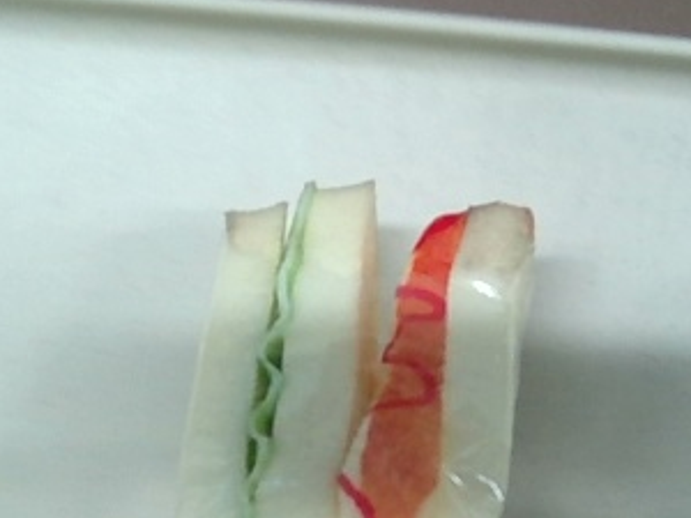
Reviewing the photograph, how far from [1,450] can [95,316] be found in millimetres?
38

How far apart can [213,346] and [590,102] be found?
0.353ft

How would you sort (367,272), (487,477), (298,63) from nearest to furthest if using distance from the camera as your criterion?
1. (487,477)
2. (367,272)
3. (298,63)

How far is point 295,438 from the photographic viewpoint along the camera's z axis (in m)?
0.12

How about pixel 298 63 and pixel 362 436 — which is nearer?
pixel 362 436

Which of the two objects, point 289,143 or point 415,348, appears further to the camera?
point 289,143

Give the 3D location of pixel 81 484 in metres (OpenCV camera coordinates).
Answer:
(-0.061, 0.052, 0.204)

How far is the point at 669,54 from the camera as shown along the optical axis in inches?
7.82

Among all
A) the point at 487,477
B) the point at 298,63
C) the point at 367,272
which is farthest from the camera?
the point at 298,63

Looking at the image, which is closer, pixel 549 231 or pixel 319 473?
pixel 319 473

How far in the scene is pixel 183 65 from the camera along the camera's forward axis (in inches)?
7.88

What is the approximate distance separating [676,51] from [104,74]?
123 millimetres

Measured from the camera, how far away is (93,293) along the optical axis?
0.663 ft

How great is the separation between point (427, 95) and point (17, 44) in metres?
0.09

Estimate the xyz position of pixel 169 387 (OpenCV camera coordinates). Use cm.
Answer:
(-4.0, 2.9, 20.3)

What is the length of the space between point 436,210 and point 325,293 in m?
0.07

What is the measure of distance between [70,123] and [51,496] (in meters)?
0.08

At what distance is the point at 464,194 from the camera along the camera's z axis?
0.656ft

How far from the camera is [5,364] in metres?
0.20

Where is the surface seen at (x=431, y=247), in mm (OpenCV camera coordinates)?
(14, -2, 147)

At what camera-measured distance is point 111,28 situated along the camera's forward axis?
7.87 inches

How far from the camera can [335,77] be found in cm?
20.0

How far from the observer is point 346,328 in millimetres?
136
